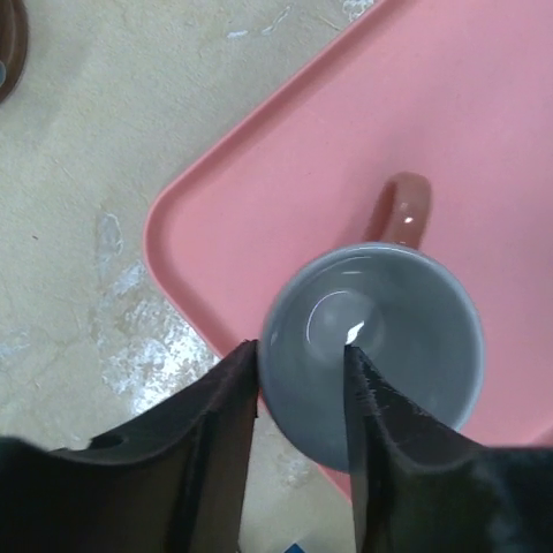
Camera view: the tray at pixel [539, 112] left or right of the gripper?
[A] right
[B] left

A

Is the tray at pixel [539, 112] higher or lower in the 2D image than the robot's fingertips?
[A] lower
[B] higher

B

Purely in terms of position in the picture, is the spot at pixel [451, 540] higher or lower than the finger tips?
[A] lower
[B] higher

A

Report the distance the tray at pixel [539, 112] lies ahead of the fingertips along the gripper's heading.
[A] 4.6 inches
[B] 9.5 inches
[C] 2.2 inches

A

